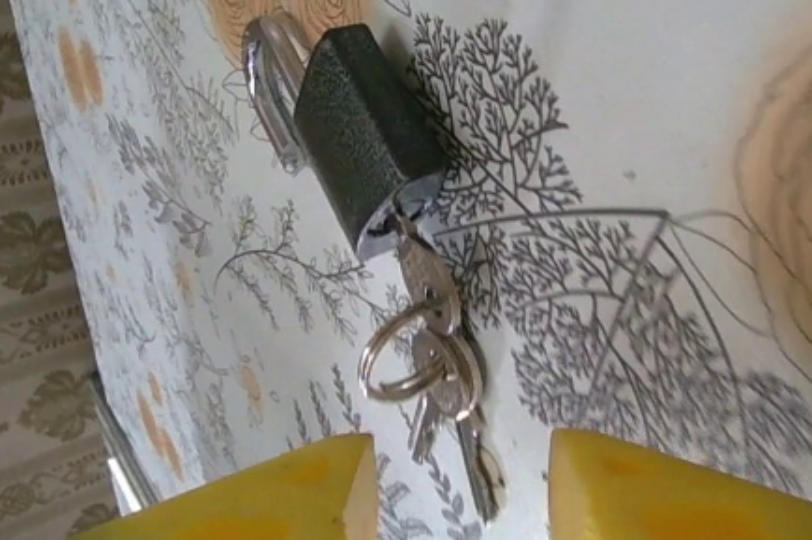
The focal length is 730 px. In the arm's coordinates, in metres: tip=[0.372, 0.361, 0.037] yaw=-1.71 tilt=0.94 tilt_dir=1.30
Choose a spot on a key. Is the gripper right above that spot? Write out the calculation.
Key: at (427, 270)
Spot straight below the gripper: (581, 406)
Offset right in the image: about -0.033 m
Offset up in the image: about 0.012 m
Image right, in the arm's axes = (cos(yaw), sin(yaw)) = (cos(-1.71), sin(-1.71)) = (-0.139, -0.990)
Image up, in the arm's axes = (-sin(yaw), cos(yaw)) = (0.990, -0.139)
Move = offset right * image right + offset up * image up = -0.033 * (-0.139, -0.990) + 0.012 * (0.990, -0.139) = (0.016, 0.031) m
Goal = tip + move = (0.372, 0.361) + (0.016, 0.031) = (0.388, 0.392) m
Distance to move = sqrt(0.016^2 + 0.031^2) = 0.035 m
Lined up (within 0.02 m)? 0.035 >= 0.02, so no
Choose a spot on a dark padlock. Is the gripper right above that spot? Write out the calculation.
Dark padlock: at (365, 135)
Spot straight below the gripper: (581, 406)
Offset right in the image: about -0.033 m
Offset up in the image: about 0.037 m
Image right, in the arm's axes = (cos(yaw), sin(yaw)) = (cos(-1.71), sin(-1.71)) = (-0.139, -0.990)
Image up, in the arm's axes = (-sin(yaw), cos(yaw)) = (0.990, -0.139)
Move = offset right * image right + offset up * image up = -0.033 * (-0.139, -0.990) + 0.037 * (0.990, -0.139) = (0.041, 0.028) m
Goal = tip + move = (0.372, 0.361) + (0.041, 0.028) = (0.413, 0.389) m
Distance to move = sqrt(0.041^2 + 0.028^2) = 0.050 m
Lined up (within 0.02 m)? 0.050 >= 0.02, so no
